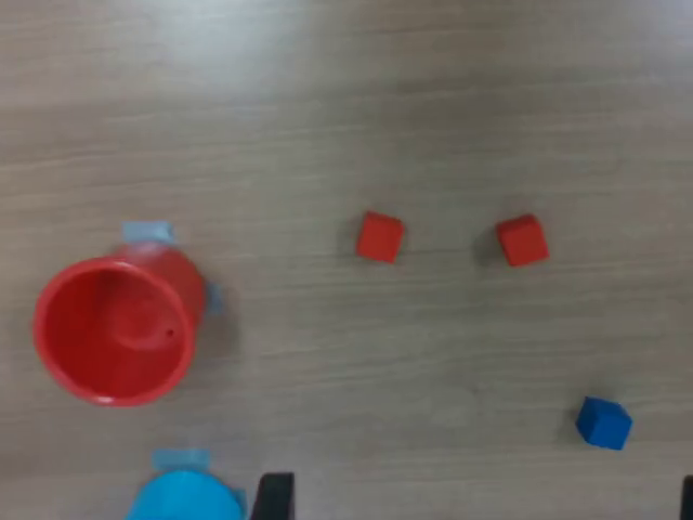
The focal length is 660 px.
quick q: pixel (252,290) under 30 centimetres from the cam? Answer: no
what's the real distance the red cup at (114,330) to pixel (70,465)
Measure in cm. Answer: about 12.4 centimetres
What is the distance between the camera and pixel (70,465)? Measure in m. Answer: about 0.509 metres
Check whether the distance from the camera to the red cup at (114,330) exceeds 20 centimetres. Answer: yes
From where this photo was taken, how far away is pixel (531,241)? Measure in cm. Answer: about 42.7 centimetres
